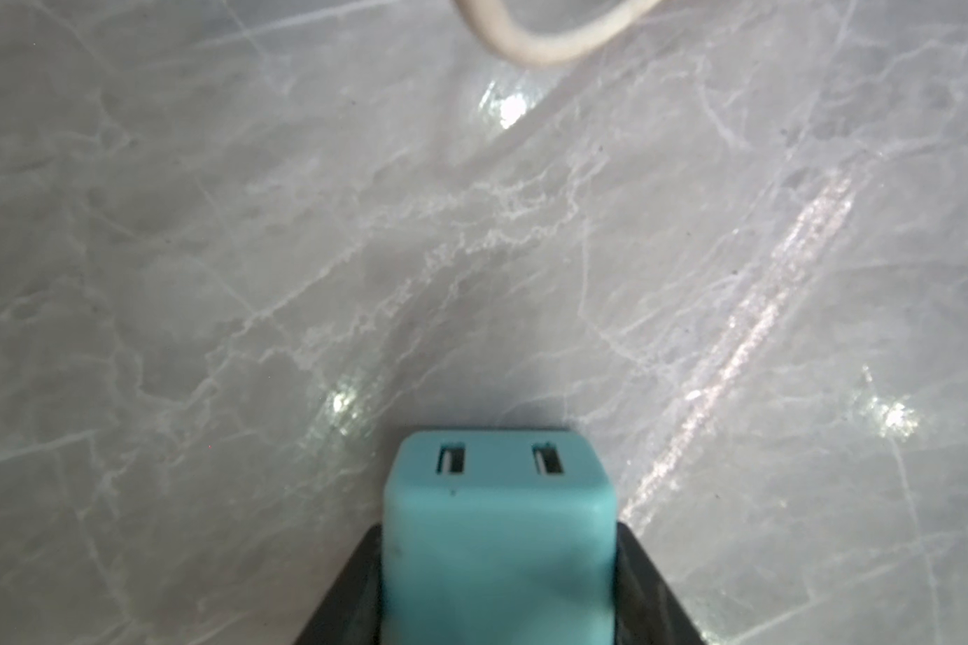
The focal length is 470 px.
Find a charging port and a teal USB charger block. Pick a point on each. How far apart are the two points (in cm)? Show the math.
Charging port: at (545, 452), depth ≈ 9.2 cm
Teal USB charger block: at (498, 548), depth ≈ 7.5 cm
Difference in the image plane ≈ 1.3 cm
Depth difference = 9.2 − 7.5 = 1.7 cm
Total distance = √(difference in the image plane² + depth difference²) = √(1.3² + 1.7²) = 2.1 cm
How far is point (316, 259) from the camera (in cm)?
9.6
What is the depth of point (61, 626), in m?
0.105
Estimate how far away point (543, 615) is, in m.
0.076
